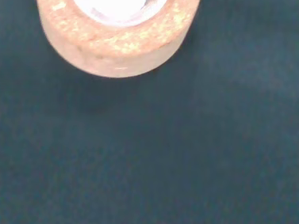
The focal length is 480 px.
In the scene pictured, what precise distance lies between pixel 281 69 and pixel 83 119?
0.108 m

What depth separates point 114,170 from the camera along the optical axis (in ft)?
0.759

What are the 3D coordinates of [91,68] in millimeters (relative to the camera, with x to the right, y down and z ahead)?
(-29, -22, 237)

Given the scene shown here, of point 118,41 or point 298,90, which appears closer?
point 118,41

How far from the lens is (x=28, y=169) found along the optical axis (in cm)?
22.6

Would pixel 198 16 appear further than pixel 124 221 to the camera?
Yes

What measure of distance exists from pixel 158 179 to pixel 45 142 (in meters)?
0.057

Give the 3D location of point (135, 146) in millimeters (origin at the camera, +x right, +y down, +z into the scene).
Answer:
(-7, 17, 236)

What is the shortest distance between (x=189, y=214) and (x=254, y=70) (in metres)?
0.083

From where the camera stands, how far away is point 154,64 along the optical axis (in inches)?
9.57

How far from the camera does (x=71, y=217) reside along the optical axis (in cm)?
22.3

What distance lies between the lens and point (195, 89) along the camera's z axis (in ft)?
0.816

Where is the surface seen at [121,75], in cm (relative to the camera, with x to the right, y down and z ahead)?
(-1.4, -1.8, 24.3)

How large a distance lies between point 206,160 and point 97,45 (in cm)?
7.8

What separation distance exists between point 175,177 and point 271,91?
69 mm

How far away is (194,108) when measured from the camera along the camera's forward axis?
24.6cm

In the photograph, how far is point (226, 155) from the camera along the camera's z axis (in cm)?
24.1

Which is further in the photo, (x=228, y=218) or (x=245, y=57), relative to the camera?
(x=245, y=57)

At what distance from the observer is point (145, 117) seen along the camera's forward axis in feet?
0.790

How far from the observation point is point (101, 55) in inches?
8.71
